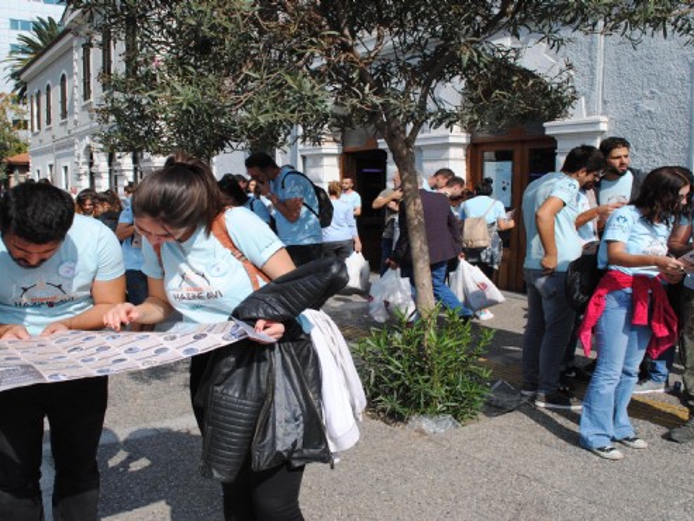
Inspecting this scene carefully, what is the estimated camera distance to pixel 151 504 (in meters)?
3.52

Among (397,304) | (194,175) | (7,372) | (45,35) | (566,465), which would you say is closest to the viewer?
(7,372)

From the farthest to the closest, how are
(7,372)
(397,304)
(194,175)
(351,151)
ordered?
(351,151), (397,304), (194,175), (7,372)

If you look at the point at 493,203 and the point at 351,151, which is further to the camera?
the point at 351,151

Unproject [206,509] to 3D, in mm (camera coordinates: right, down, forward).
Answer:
(-702, 1239, 3469)

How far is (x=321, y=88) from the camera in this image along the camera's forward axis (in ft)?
12.3

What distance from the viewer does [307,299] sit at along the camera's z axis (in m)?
2.30

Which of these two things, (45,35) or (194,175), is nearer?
(194,175)

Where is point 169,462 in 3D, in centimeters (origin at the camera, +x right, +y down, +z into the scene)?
(-103, 118, 405)

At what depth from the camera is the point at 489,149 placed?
33.8 feet

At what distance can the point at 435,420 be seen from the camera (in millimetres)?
4552

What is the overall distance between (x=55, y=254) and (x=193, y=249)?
1.78 feet

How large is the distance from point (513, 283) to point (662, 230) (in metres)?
5.78

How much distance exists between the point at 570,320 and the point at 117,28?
3524mm

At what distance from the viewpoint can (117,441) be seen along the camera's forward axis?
4392mm

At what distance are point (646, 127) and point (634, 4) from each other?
170 inches

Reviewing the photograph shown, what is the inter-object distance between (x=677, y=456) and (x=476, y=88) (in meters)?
2.70

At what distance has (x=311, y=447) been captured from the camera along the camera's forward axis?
7.83 feet

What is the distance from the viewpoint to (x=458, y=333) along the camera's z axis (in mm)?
4817

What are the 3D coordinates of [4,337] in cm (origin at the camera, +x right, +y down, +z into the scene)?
(-121, 27, 242)

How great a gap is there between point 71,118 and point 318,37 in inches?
1166

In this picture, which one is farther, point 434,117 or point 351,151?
point 351,151

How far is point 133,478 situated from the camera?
3.83 metres
